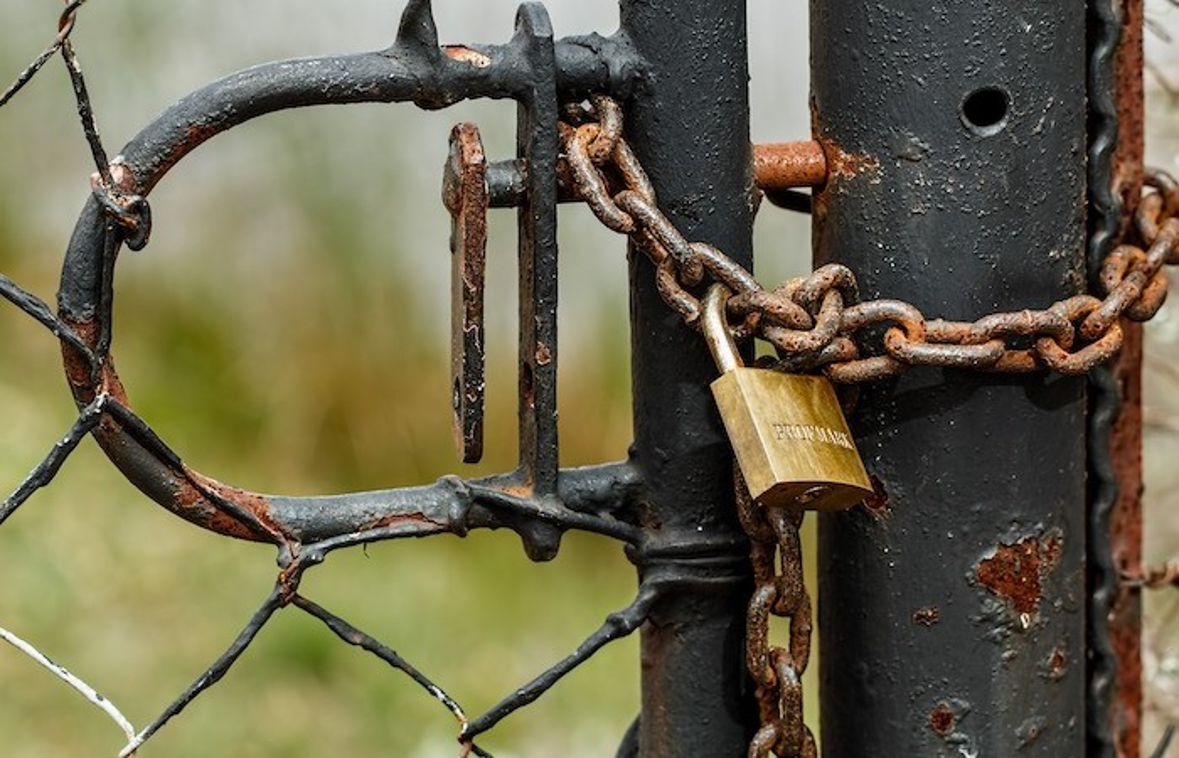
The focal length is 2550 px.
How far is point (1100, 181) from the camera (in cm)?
72.5
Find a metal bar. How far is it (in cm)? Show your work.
Location: (541, 256)
Edges: (536, 4), (546, 494)
Span in pixels = √((546 − 536)² + (494 − 4)²) = 490 px
Real span ≈ 13.1 cm
Depth = focal length × real span / span in pixels = 2550 × 13.1 / 490 = 68.2 cm
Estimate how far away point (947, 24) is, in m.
0.69
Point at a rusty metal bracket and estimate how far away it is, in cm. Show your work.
Location: (467, 285)
Edges: (464, 123), (470, 460)
Span in pixels = √((470 − 464)² + (460 − 123)²) = 337 px
Real span ≈ 9.0 cm
Depth = focal length × real span / span in pixels = 2550 × 9.0 / 337 = 68.1 cm
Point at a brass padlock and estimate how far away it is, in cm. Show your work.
Location: (784, 427)
Edges: (704, 297), (842, 507)
Span in pixels = √((842 − 704)² + (507 − 297)²) = 251 px
Real span ≈ 6.7 cm
Depth = focal length × real span / span in pixels = 2550 × 6.7 / 251 = 68.1 cm
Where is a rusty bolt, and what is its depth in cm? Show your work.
Location: (789, 165)
Edges: (753, 165), (826, 164)
Span in pixels = √((826 − 753)² + (165 − 164)²) = 73 px
Real span ≈ 2.0 cm
Depth = focal length × real span / span in pixels = 2550 × 2.0 / 73 = 69.9 cm
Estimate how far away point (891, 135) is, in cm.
70.2
